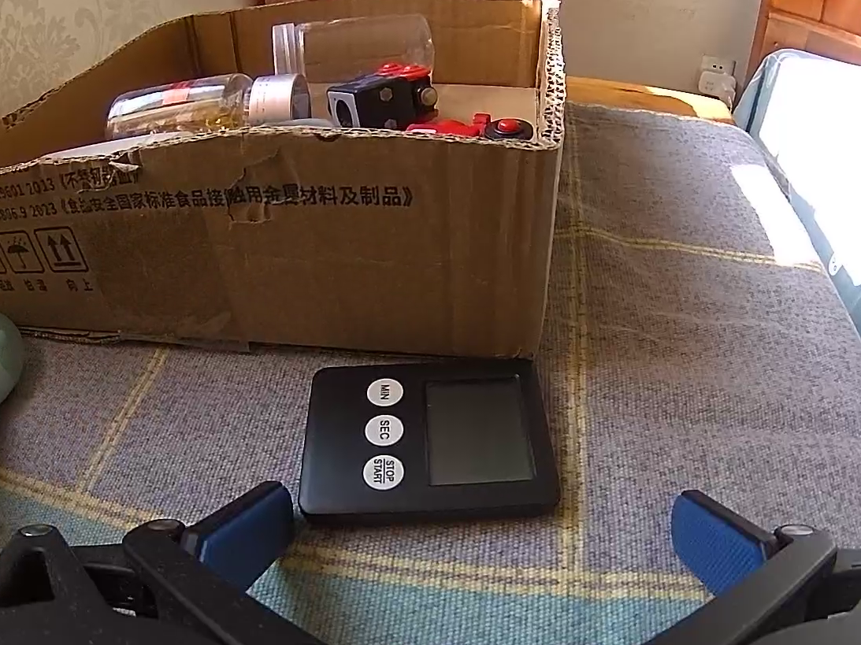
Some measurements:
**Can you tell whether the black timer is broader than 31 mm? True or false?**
true

